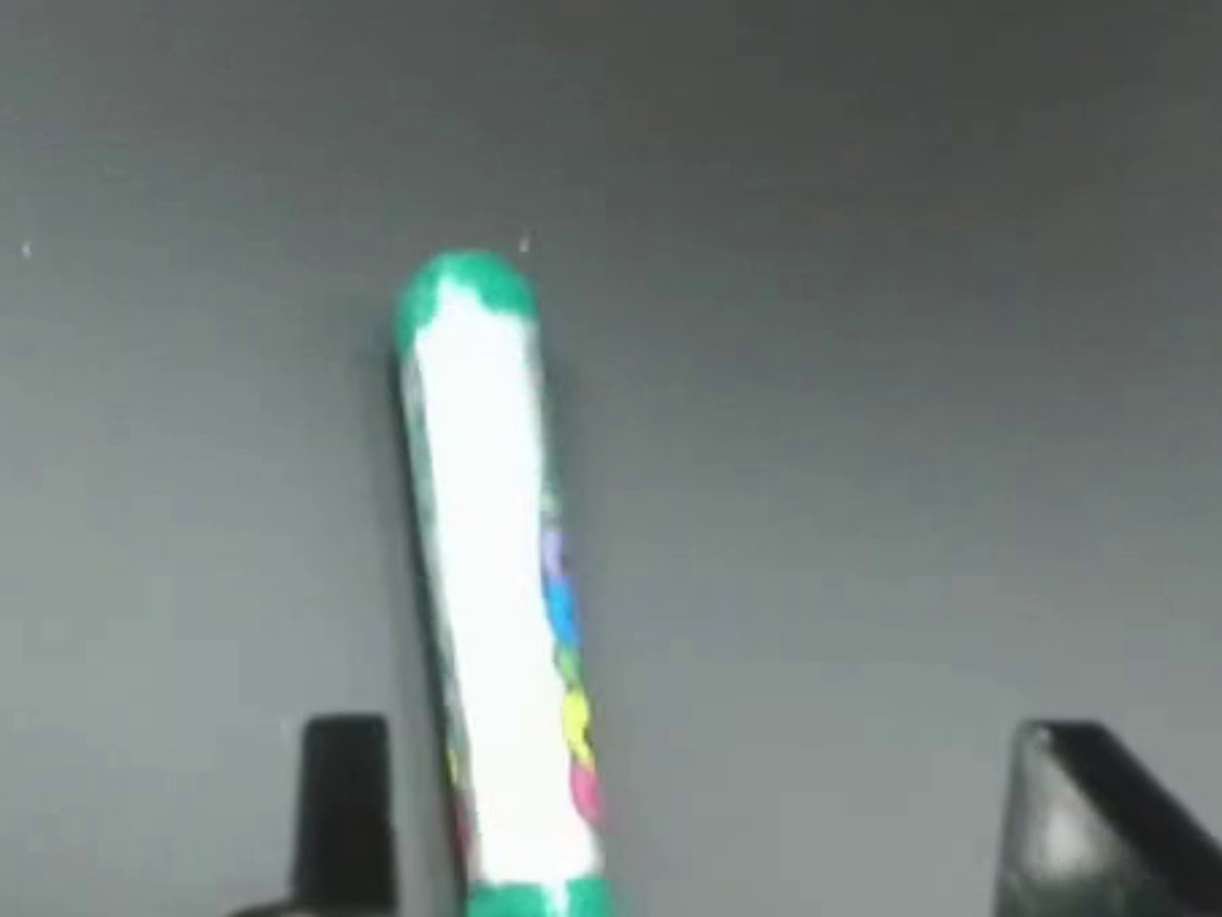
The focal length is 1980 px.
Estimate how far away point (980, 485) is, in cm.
27.6
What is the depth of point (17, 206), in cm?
28.0
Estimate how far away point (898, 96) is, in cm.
29.9
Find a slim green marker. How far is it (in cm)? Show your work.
Position in the image: (520, 756)
Opposite edges: (445, 710), (585, 693)
Size in pixels = √((585 - 445)² + (710 - 693)²) = 141 px
True size ≈ 1.8 cm
Depth = focal length · true size / size in pixels = 1980 · 1.8 / 141 = 25.3 cm
